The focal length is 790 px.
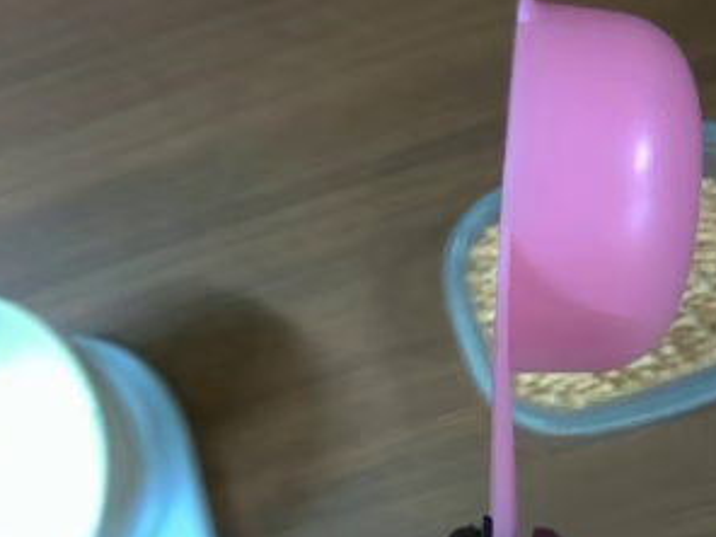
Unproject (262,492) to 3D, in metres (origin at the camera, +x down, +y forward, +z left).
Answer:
(0.118, 0.428, 0.048)

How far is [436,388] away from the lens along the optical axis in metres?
0.41

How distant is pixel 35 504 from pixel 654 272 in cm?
37.8

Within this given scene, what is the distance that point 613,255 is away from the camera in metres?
0.12

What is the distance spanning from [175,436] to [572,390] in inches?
8.29

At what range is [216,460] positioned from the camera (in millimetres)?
439

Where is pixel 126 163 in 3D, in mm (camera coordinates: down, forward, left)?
(-62, 495, 132)

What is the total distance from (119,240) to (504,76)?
24.1cm

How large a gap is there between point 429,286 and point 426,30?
0.503 feet

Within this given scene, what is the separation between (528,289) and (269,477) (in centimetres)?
33.4

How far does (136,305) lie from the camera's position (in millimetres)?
473

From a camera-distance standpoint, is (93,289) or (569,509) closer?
(569,509)

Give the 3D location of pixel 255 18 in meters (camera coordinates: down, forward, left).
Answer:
(-0.151, 0.495, 0.059)

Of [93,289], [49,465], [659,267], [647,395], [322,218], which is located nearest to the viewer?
[659,267]

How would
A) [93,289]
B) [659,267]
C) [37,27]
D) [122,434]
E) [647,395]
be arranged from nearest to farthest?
[659,267] → [647,395] → [122,434] → [93,289] → [37,27]

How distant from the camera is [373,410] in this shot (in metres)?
0.42

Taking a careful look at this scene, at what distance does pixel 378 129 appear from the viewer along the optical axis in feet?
1.50

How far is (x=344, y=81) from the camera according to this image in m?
0.47

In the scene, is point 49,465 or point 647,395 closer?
point 647,395

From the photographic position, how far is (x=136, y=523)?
396 mm

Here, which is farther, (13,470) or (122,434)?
(13,470)

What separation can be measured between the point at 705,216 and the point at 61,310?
0.36 m

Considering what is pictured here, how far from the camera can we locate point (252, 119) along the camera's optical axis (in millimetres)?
479
